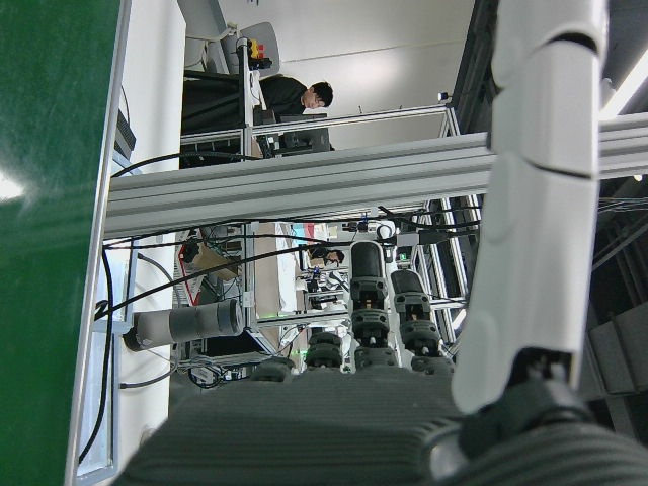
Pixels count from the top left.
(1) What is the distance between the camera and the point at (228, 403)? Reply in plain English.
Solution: 10.0 cm.
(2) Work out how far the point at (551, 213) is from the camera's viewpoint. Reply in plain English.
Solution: Looks like 8.9 cm.
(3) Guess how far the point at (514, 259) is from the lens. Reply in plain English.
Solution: 9.0 cm or so.
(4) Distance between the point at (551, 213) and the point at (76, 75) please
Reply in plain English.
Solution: Roughly 34.5 cm in a straight line.
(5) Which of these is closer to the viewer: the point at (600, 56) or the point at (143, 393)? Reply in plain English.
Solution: I'd say the point at (600, 56).
